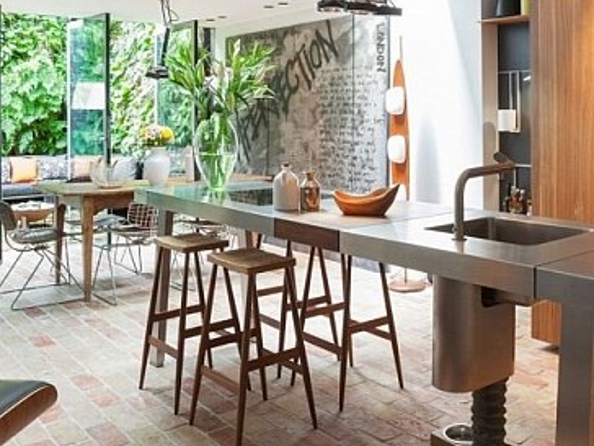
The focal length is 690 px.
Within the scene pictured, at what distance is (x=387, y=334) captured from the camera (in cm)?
379

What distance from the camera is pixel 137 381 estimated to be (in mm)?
3924

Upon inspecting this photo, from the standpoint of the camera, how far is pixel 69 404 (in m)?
3.64

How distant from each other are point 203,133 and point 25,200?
230 centimetres

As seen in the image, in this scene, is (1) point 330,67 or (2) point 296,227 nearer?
(2) point 296,227

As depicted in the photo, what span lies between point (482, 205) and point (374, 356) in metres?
1.74

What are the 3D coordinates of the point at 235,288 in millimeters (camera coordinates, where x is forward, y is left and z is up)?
(5728, 490, -498)

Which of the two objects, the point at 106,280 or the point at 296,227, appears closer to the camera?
the point at 296,227

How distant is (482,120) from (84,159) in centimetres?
435

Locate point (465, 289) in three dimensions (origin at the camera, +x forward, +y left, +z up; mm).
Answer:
(2397, -582, -218)

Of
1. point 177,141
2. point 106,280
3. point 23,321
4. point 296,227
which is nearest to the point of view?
point 296,227

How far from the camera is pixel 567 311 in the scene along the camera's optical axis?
6.40 feet

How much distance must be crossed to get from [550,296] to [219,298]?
368 cm

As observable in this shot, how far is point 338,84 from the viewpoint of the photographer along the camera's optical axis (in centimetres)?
676

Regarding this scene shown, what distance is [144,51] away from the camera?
853 centimetres

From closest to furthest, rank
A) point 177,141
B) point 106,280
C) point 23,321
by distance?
point 23,321
point 106,280
point 177,141

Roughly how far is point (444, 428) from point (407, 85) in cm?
333

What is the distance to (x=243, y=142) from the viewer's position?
8.48 meters

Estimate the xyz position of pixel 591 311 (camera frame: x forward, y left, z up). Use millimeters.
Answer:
(1871, -791, -227)

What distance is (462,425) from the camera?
10.7 feet

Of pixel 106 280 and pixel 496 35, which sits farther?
pixel 106 280

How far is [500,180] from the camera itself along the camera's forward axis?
5.28m

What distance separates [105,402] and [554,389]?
230 centimetres
